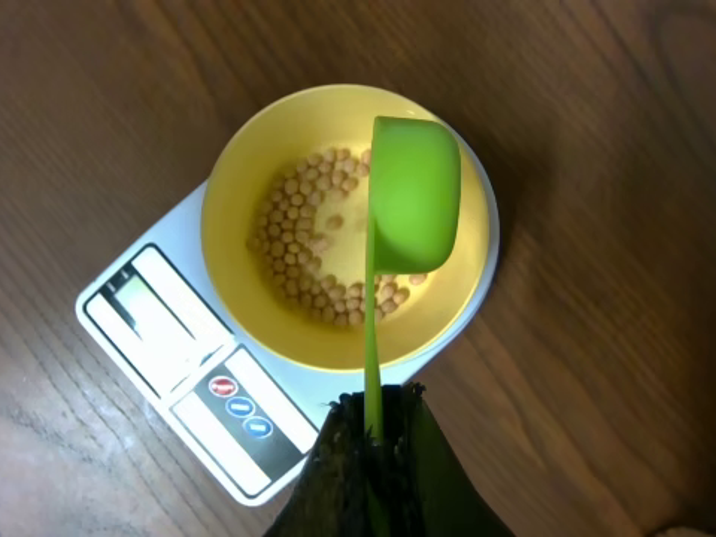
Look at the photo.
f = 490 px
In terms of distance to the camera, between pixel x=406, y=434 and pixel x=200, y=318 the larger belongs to pixel x=200, y=318.
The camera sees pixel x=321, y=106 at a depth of twenty-one centimetres.
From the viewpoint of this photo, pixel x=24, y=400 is twenty-eight centimetres away.
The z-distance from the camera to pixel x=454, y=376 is twenty-eight centimetres.
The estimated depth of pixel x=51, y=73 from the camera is twenty-eight centimetres.
